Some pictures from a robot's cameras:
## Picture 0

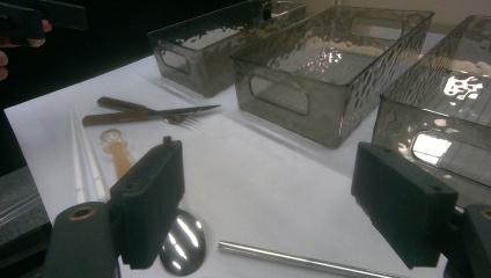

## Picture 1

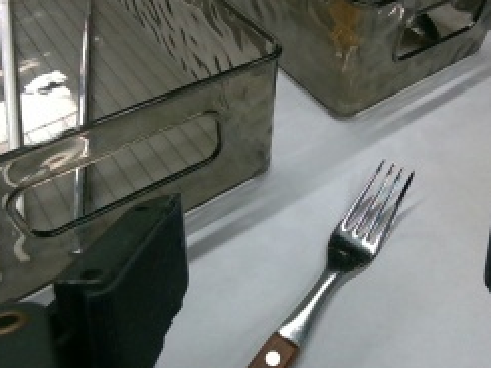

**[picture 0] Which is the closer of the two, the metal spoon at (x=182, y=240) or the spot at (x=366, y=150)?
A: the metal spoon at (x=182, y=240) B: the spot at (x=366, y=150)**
B

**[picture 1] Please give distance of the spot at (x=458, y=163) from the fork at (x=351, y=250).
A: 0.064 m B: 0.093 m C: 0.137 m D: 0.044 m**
B

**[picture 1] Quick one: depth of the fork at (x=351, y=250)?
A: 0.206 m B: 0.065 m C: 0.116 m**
A

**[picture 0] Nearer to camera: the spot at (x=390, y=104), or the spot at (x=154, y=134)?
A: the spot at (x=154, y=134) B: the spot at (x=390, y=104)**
B

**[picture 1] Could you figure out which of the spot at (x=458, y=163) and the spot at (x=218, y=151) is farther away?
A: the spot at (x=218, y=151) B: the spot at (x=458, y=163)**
B

